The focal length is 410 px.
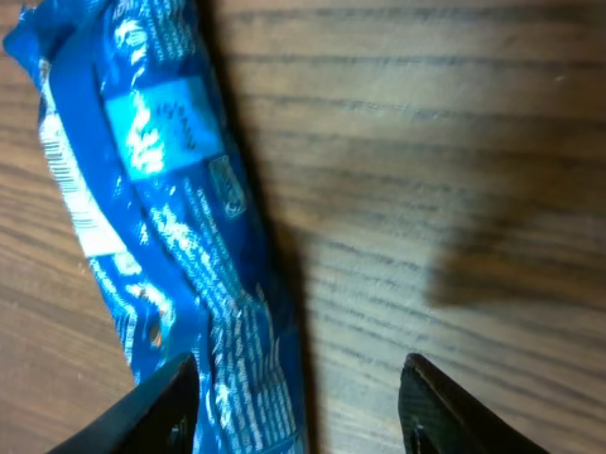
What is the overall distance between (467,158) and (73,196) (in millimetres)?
92

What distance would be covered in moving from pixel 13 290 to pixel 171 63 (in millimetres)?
158

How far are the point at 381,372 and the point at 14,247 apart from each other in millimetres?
156

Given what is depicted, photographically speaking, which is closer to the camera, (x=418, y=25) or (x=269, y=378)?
(x=418, y=25)

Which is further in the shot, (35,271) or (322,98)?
(35,271)

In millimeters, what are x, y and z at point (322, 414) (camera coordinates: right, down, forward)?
(7, 65, 142)

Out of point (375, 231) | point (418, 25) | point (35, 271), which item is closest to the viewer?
point (418, 25)

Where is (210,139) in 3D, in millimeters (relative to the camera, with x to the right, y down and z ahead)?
(-21, -20, 94)

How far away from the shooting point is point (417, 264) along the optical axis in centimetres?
10.3

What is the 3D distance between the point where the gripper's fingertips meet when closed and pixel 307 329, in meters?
0.032

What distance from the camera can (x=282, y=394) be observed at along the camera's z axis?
117mm

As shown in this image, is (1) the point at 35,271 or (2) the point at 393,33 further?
(1) the point at 35,271

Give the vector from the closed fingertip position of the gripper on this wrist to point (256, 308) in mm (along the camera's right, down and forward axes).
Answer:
(-10, -13, 11)

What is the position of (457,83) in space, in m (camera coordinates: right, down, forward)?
(0.031, -0.029, 0.082)

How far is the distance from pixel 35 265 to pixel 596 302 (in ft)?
0.633

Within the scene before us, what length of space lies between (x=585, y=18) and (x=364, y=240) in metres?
0.062

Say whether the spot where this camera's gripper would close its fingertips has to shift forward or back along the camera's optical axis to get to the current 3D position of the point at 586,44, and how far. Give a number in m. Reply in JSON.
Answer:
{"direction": "back", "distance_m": 0.023}

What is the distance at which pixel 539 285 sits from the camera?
3.71 inches

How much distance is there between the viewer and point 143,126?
3.50 inches

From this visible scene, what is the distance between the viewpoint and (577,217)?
0.085 meters

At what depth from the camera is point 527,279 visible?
3.72 inches

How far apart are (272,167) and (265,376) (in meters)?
0.057

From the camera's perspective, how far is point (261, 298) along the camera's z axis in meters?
0.107

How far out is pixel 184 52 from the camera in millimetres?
88

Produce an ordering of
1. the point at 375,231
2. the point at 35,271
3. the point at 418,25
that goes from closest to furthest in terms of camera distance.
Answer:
1. the point at 418,25
2. the point at 375,231
3. the point at 35,271

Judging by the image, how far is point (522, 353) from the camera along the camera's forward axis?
103 millimetres

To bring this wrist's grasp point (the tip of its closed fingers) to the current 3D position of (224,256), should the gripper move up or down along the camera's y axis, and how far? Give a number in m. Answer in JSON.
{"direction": "up", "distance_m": 0.027}
